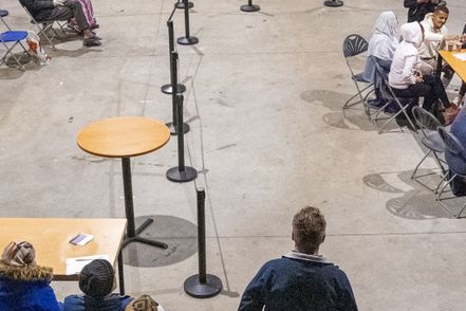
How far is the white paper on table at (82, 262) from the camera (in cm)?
571.9
